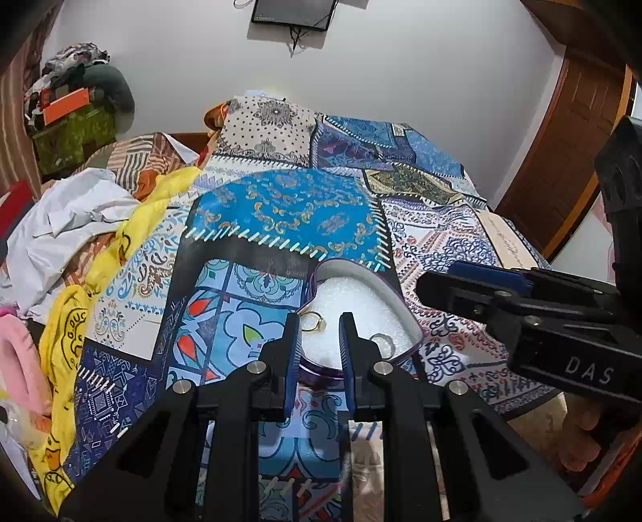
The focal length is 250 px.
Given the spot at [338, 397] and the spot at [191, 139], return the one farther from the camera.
the spot at [191, 139]

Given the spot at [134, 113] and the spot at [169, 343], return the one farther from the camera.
the spot at [134, 113]

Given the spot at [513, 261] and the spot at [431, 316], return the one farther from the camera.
the spot at [513, 261]

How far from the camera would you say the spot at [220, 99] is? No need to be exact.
~1.11 metres

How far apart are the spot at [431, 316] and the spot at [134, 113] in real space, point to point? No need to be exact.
~1.76 metres

